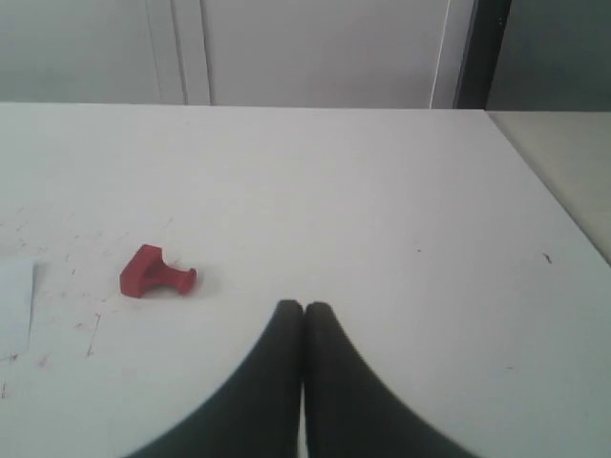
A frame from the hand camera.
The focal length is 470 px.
Relative to the camera, the surface at x=463, y=382 sits at a depth of 12.4 in.
The z-distance from the camera to the red stamp @ x=155, y=273 is 15.2 in.
From the look of it, the surface at x=331, y=352 is 3.4 in from the camera.
In camera coordinates, the surface at x=132, y=49 has a depth of 35.5 in.
Relative to the camera, the surface at x=560, y=417 sits at a depth of 11.6 in.
Depth-wise, of the surface at x=558, y=434 and the surface at x=477, y=269, the nearer is the surface at x=558, y=434.
Along the camera's viewing axis, the surface at x=362, y=265 is 16.2 in out.
